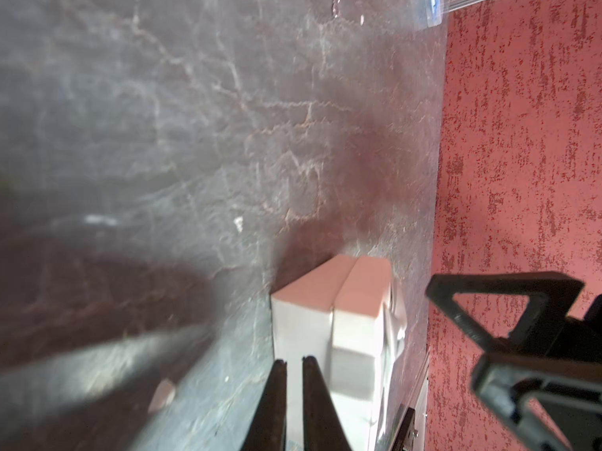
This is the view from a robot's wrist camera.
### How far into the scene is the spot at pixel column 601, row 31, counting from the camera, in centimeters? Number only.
47.0

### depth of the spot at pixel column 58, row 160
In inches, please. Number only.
2.3

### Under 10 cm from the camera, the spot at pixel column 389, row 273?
no

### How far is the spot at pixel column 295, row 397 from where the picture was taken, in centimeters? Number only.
12.9

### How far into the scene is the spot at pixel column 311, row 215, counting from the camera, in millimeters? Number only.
156

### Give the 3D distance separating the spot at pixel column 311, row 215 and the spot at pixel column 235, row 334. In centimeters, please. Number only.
7.4

